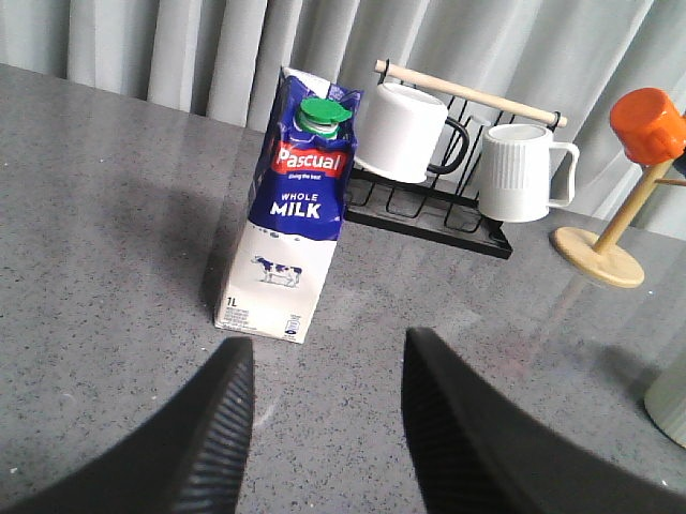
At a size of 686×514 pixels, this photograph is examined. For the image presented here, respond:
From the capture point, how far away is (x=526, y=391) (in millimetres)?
476

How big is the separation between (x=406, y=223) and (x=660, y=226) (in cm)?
54.4

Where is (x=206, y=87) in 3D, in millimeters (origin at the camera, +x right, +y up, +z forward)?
(-197, 209, 757)

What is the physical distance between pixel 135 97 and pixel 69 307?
0.45m

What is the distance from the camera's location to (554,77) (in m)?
0.78

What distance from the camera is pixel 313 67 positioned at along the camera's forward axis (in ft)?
2.49

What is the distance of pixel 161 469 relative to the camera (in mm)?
70

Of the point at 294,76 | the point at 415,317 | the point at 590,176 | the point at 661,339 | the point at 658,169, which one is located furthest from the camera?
the point at 590,176

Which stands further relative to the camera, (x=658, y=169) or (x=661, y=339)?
(x=658, y=169)

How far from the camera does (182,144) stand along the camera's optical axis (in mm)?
664

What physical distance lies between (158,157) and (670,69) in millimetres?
738

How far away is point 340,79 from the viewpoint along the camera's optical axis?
0.79 meters

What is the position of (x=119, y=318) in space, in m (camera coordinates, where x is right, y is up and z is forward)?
(-0.168, -0.064, 0.396)

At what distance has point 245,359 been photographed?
0.355 ft

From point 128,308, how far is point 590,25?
70.4 centimetres

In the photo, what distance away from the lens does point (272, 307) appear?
0.41 meters

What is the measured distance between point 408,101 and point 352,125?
22.1 cm

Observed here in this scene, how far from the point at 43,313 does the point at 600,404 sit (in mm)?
478

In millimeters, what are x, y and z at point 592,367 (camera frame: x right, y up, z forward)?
(252, -137, 538)

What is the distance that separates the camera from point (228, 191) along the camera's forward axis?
1.976 ft

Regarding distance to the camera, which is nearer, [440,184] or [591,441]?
[591,441]

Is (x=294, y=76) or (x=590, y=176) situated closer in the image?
(x=294, y=76)

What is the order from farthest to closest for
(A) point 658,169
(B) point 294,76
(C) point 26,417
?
(A) point 658,169 > (B) point 294,76 > (C) point 26,417
